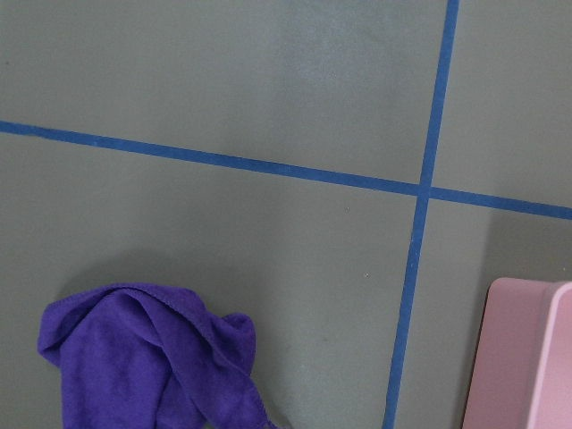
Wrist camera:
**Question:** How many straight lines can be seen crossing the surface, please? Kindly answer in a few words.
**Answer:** Two lines

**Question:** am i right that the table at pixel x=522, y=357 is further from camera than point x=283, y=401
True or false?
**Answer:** false

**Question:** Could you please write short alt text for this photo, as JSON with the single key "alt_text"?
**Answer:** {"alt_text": "A crumpled purple cloth and part of a pink container on a grey surface"}

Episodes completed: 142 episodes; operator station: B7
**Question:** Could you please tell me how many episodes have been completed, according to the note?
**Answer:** According to the note, 142 episodes have been completed.

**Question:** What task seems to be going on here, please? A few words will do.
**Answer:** Possibly moving or tidying a cloth

